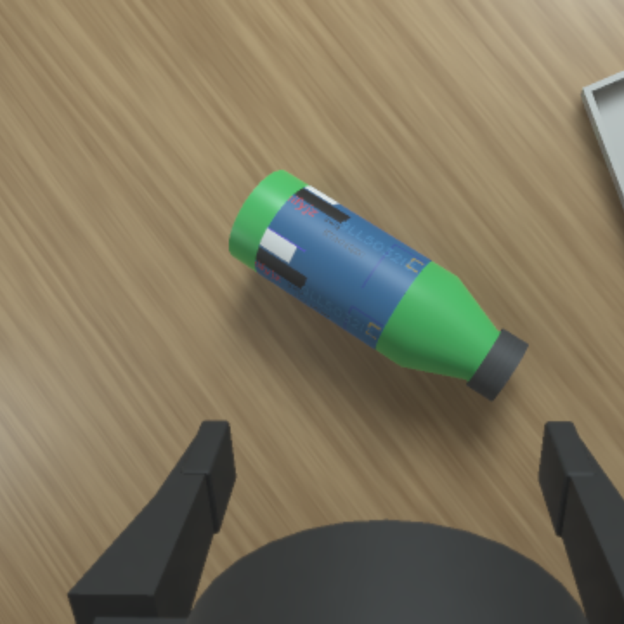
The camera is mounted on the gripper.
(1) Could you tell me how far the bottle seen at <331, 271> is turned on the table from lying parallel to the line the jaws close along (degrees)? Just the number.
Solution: 32
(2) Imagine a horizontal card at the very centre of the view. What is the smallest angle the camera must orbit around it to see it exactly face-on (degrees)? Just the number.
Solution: 18
